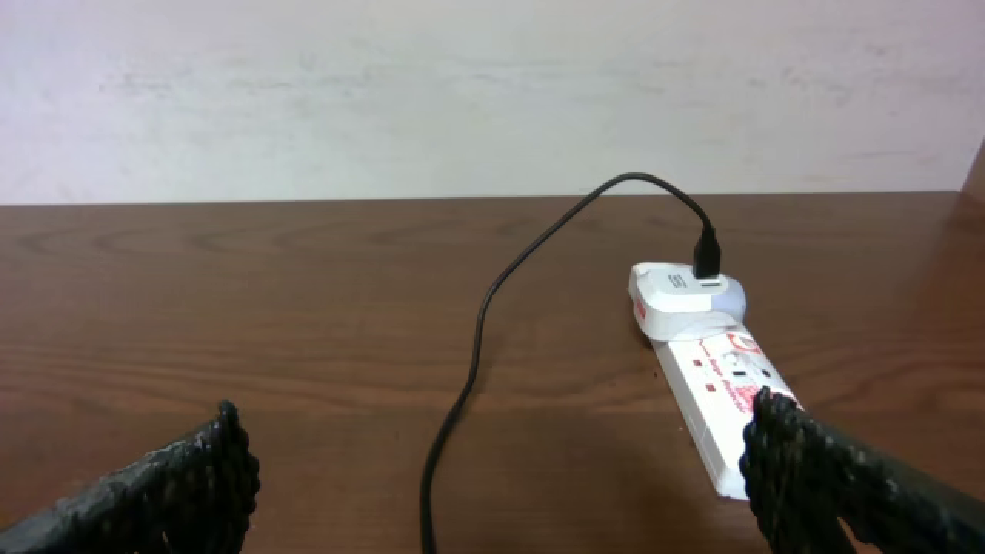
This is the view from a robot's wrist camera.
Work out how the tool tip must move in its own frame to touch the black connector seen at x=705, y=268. right by 14.6 cm, down by 6.5 cm, forward by 23.8 cm
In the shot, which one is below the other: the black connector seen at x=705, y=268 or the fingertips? the fingertips
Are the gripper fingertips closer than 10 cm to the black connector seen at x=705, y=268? nope
